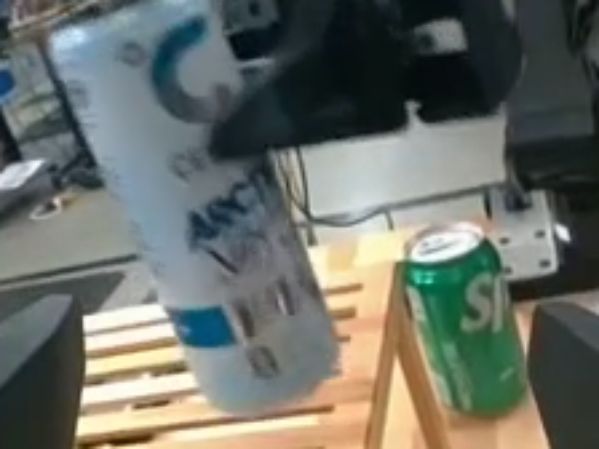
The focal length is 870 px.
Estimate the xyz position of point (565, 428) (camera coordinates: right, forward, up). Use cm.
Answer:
(2.9, 10.0, -2.3)

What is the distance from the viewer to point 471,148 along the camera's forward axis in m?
3.29

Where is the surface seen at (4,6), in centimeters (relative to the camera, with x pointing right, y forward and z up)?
(-161.1, 453.7, 118.4)

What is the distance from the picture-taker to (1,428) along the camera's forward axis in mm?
76

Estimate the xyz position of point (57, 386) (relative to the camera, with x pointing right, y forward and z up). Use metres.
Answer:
(-0.026, 0.091, -0.017)

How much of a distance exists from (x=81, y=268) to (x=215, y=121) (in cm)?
315.1

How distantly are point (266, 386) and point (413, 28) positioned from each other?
139 millimetres

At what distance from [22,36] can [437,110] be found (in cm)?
452.7

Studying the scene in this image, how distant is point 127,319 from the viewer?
0.51 m

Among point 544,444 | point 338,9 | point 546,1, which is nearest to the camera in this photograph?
point 338,9

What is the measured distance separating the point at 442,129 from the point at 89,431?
3239 millimetres

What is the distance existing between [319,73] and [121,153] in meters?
0.08

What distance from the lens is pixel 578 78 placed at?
64.7 centimetres

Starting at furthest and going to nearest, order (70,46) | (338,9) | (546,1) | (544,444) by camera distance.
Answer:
(546,1) → (544,444) → (338,9) → (70,46)

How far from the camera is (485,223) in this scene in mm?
821

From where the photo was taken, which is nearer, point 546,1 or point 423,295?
point 423,295

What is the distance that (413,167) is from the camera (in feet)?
10.80

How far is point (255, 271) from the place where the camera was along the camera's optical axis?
0.30 metres

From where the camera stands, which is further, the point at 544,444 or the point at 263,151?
the point at 544,444

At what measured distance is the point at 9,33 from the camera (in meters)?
4.37

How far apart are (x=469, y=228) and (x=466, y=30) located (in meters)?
0.30

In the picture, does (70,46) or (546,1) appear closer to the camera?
(70,46)

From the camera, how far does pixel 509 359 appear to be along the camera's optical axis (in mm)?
590
